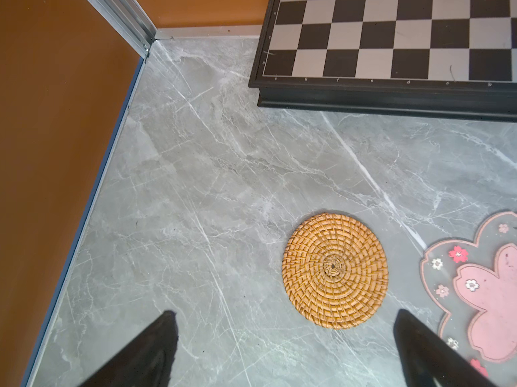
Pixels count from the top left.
how far should the hand go to the side and up or down to be in front of the black-and-white chessboard at [414, 45]
Report lengths in centimetres.
Answer: 14.0 centimeters to the right; 11.5 centimeters up
How far are you from the tan rattan coaster at [334, 271]? Measure from the fingertips. Report lengths in centimetres.
Answer: around 14.9 centimeters
How far should the end effector advance along its axis to be level with the black-and-white chessboard at [414, 45], in centimetres?
Answer: around 21.7 centimeters
